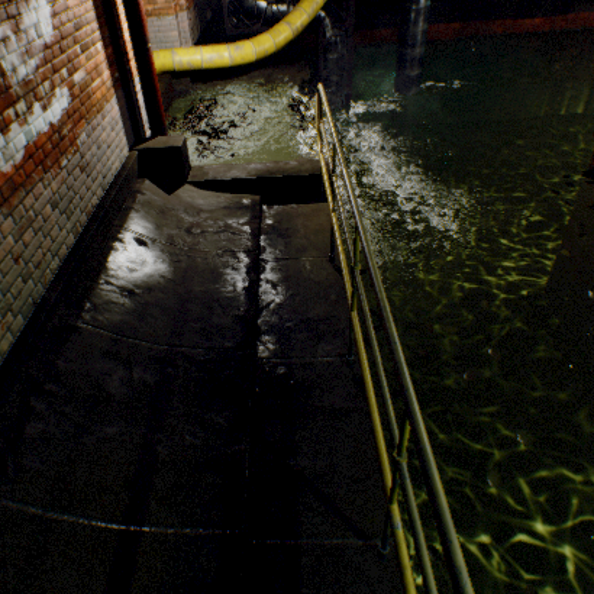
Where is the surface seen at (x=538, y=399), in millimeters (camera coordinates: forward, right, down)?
(9153, 4298, 1745)

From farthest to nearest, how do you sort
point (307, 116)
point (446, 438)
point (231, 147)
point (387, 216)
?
1. point (387, 216)
2. point (446, 438)
3. point (307, 116)
4. point (231, 147)

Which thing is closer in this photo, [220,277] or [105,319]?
[105,319]

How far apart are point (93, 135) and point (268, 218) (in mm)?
2032

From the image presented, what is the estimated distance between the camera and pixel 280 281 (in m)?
4.33

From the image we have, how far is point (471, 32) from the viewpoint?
15436 millimetres

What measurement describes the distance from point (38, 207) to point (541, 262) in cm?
1242

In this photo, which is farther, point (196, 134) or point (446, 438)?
point (446, 438)

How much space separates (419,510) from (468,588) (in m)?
7.11

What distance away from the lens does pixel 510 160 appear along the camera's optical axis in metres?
16.8

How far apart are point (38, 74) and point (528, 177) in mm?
16492

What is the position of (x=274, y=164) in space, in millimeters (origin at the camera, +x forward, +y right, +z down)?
(5546, -287, -1658)

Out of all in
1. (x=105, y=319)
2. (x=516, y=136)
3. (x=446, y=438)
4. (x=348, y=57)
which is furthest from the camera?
(x=516, y=136)

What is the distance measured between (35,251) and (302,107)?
6.15 metres

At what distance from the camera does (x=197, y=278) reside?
13.6 feet

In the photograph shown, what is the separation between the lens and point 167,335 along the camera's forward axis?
3.60m

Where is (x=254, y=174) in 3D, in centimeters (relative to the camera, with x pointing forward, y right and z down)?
(536, -52, -148)

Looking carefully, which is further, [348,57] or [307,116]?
[348,57]

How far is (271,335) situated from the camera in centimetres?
384

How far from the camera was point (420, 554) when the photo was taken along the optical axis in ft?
5.88

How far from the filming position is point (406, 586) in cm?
206

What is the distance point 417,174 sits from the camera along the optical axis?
16.4 meters

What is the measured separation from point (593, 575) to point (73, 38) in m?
9.14
